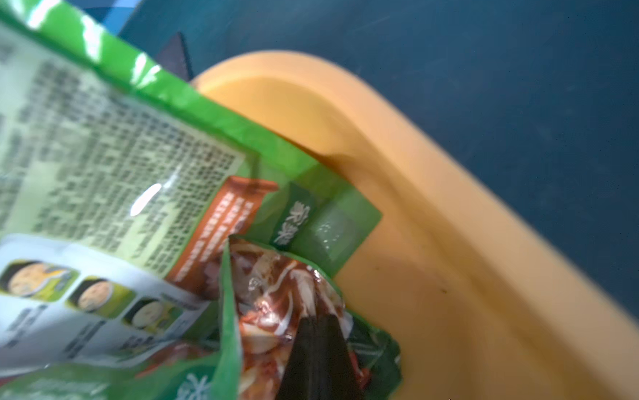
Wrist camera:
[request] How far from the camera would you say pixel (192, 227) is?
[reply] 8.5 cm.
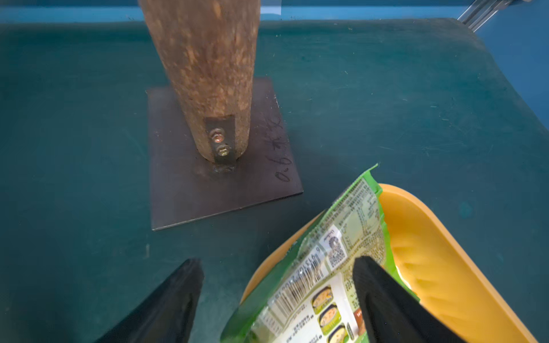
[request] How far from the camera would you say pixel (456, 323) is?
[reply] 15.7 cm.
